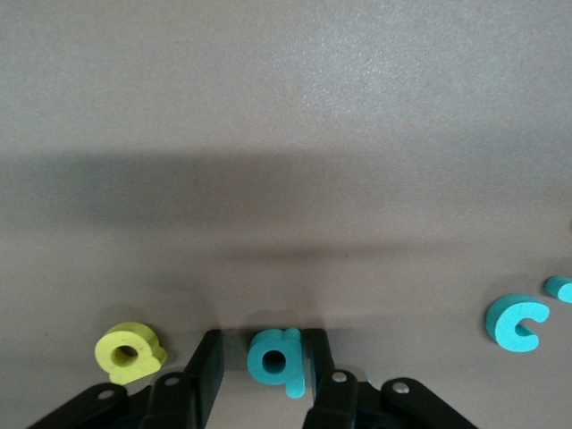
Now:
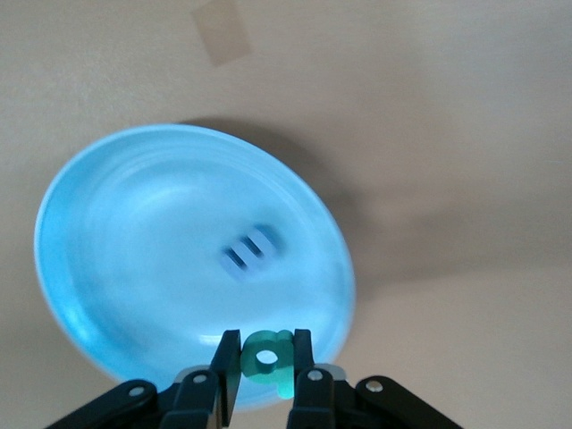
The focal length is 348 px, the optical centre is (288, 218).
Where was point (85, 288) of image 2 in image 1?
out of view
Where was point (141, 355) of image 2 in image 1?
out of view
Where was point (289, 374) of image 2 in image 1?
moved
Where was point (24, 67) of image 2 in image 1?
out of view
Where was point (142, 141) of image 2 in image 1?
out of view
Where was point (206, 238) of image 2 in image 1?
out of view
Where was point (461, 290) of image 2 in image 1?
out of view
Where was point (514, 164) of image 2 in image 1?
out of view
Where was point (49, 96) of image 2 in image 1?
out of view
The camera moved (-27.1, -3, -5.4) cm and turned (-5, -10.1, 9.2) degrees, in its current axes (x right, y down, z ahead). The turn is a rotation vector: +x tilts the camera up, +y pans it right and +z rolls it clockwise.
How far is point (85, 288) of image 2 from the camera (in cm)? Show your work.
Match in image 1: out of view, so can't triangulate
Depth by eye: about 23.5 cm
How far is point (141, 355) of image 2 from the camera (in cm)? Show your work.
Match in image 1: out of view, so can't triangulate
Depth by eye: about 25.3 cm
